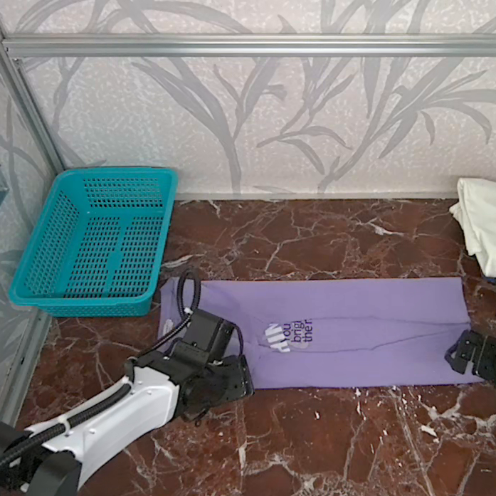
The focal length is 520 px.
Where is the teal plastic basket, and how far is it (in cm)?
(99, 248), 114.3 cm
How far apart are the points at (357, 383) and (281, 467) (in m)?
0.196
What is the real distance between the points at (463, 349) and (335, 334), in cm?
28.2
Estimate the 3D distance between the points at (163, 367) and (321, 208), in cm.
66.8
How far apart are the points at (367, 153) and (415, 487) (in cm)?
70.0
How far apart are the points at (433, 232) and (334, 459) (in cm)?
55.8
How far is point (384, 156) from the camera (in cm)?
120.8
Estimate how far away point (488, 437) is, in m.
0.883
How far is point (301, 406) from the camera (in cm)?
91.7
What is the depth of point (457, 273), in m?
1.106
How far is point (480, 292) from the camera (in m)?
1.074
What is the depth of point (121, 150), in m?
1.182
